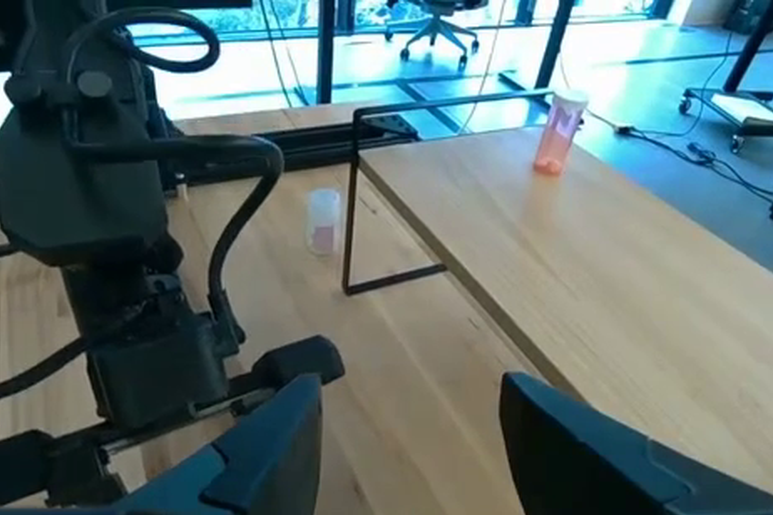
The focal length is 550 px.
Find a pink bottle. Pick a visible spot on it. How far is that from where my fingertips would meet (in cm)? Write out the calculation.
Where the fingertips would meet: at (423, 395), depth ~ 10.9 cm
Pink bottle: at (568, 99), depth ~ 38.8 cm
Ahead = object depth - fingertip depth = 38.8 - 10.9 = 27.9 cm
Right of the fingertips ~ 13.1 cm
Down from the fingertips ~ -16.4 cm
Total distance = sqrt(ahead**2 + right**2 + down**2) = sqrt(27.9**2 + 13.1**2 + (-16.4)**2) = 34.9 cm
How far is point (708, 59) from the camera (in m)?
3.821
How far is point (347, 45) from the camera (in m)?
3.456
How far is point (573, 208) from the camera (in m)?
0.388
